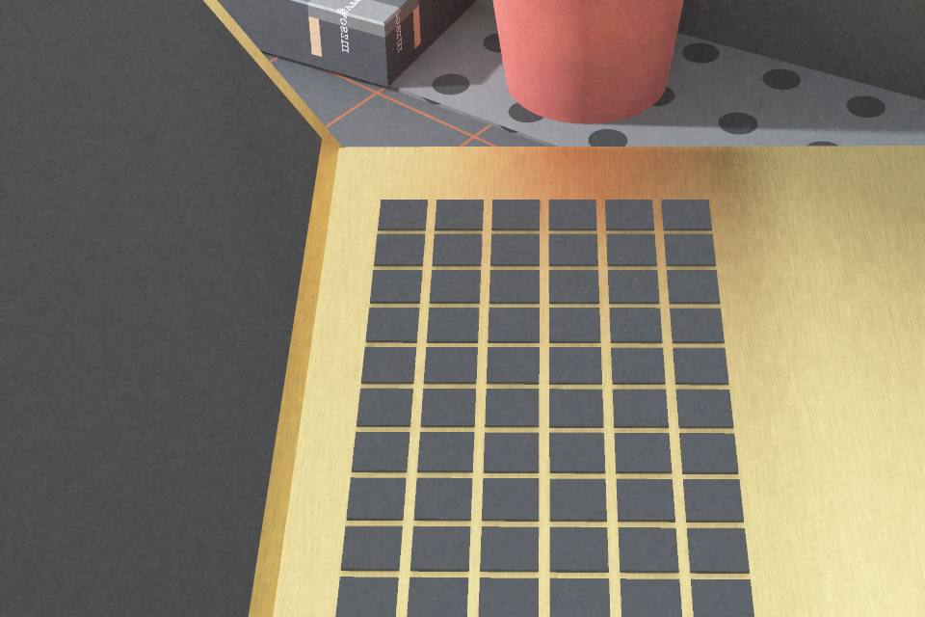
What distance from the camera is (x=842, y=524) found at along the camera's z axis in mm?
534

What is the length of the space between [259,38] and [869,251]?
10.16 inches

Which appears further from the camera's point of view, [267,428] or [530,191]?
[530,191]

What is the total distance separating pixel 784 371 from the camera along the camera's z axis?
58.3cm

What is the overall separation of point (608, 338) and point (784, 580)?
10.9cm

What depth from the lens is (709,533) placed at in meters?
0.531

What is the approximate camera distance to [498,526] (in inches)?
21.08

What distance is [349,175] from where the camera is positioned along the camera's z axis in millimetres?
666

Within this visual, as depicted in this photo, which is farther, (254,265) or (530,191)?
(530,191)

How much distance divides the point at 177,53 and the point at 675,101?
20.4 centimetres

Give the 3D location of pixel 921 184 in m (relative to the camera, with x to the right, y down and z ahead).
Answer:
(0.156, -0.042, 0.654)

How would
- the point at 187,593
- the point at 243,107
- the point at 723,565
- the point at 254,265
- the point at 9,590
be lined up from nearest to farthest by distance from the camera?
the point at 9,590 < the point at 187,593 < the point at 723,565 < the point at 254,265 < the point at 243,107

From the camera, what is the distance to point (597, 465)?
553 mm

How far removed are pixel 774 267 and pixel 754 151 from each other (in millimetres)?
65

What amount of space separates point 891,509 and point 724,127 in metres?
0.208

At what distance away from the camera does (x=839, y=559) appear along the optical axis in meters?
0.524

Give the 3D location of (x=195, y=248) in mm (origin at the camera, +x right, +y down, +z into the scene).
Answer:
(-78, -18, 561)

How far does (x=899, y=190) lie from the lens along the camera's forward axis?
652 mm

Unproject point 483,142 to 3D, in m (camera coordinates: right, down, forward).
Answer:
(0.008, -0.061, 0.704)

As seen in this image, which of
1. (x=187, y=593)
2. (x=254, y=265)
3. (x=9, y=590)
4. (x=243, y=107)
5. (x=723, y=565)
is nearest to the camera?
(x=9, y=590)

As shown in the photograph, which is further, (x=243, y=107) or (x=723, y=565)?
(x=243, y=107)

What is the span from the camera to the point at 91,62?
0.555m

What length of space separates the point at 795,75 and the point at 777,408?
20.0cm
